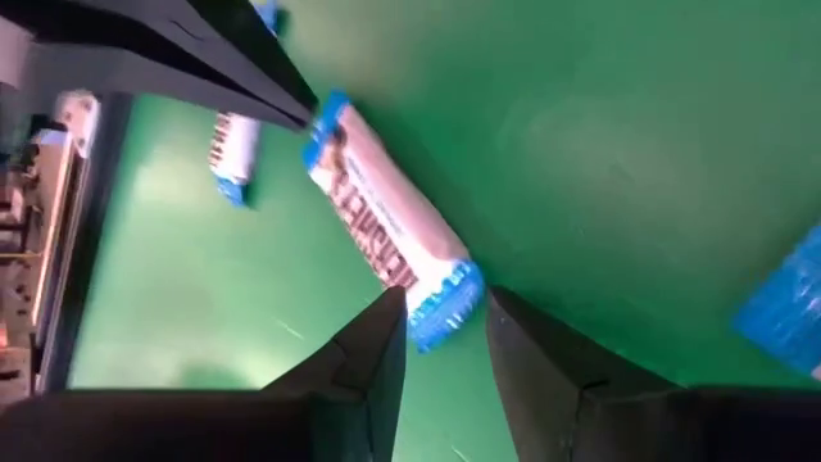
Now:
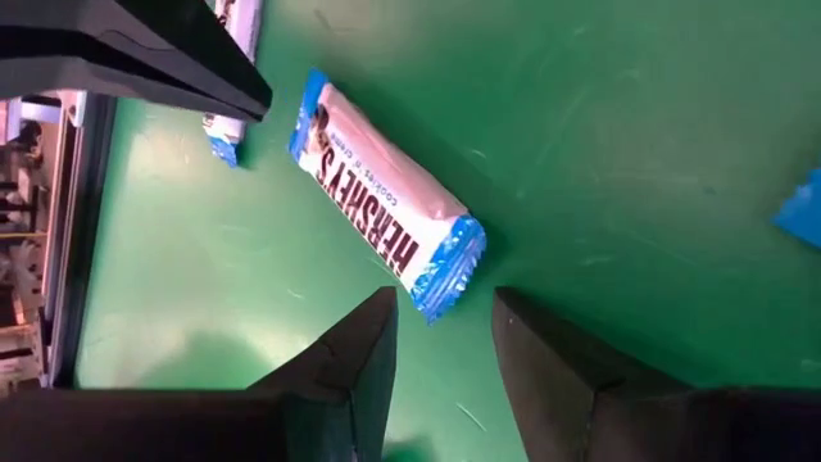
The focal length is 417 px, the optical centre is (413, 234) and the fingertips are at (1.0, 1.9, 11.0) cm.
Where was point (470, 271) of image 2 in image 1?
[465, 313]
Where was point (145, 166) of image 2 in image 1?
[150, 197]
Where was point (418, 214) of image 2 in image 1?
[422, 251]
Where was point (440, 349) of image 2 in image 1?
[433, 380]
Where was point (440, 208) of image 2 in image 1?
[443, 247]
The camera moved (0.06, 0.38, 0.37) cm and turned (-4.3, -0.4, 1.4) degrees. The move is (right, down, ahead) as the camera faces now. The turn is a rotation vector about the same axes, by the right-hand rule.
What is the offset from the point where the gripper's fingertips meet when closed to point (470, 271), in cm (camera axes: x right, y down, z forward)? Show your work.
In image 1: (465, 313)
Lens distortion: small
With the camera's turn undone = (465, 313) rotated by (4.3, 0.4, -1.4) degrees = (469, 280)
Shift in y = 280 - 271 = 9 px, too small to triangulate
Depth: about 10.5 cm
Right of the camera = (x - centre x) * depth / focal length = (470 - 413) * 10.5 / 417 = 1.4 cm
Down from the camera = (y - centre y) * depth / focal length = (271 - 234) * 10.5 / 417 = 0.9 cm
From the fingertips = (right, down, depth) - fingertips = (1.4, 0.9, 10.5) - (1.0, 1.9, 11.0) = (0.4, -1.0, -0.5) cm
Between the fingers? maybe
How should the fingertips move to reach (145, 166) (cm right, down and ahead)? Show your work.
In image 1: (150, 197)
Lens distortion: small
With the camera's turn undone = (150, 197) rotated by (4.3, 0.4, -1.4) degrees = (151, 172)
Shift in x = 151 - 145 = 6 px, too small to triangulate
Depth: about 25.6 cm
Right of the camera = (x - centre x) * depth / focal length = (145 - 413) * 25.6 / 417 = -16.5 cm
Down from the camera = (y - centre y) * depth / focal length = (166 - 234) * 25.6 / 417 = -4.2 cm
From the fingertips = (right, down, depth) - fingertips = (-16.5, -4.2, 25.6) - (1.0, 1.9, 11.0) = (-17.5, -6.1, 14.6) cm
Between the fingers? no
